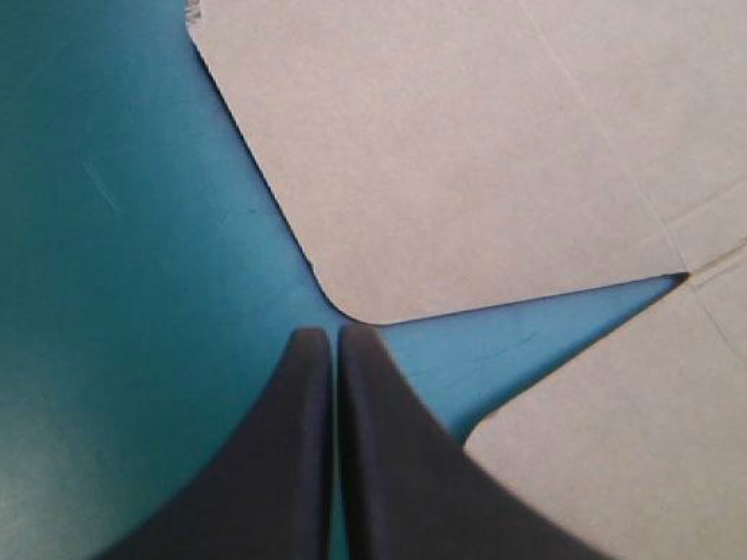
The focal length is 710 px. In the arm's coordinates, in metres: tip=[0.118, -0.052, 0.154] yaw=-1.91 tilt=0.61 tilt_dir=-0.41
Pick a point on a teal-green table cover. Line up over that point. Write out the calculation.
Teal-green table cover: at (33, 244)
Spot straight below the gripper: (320, 376)
Gap right in the picture ≈ -0.085 m
Gap up in the picture ≈ 0.041 m
Picture right, in the arm's axes = (cos(yaw), sin(yaw)) = (cos(-1.91), sin(-1.91)) = (-0.333, -0.943)
Picture up, in the arm's axes = (-sin(yaw), cos(yaw)) = (0.943, -0.333)
Move = gap right × picture right + gap up × picture up = -0.085 × (-0.333, -0.943) + 0.041 × (0.943, -0.333) = (0.067, 0.067) m
New position = tip + move = (0.118, -0.052) + (0.067, 0.067) = (0.185, 0.015) m
Distance to move = √(0.067² + 0.067²) = 0.095 m
Already lined up (within 0.02 m)? 0.095 ≥ 0.02, so no
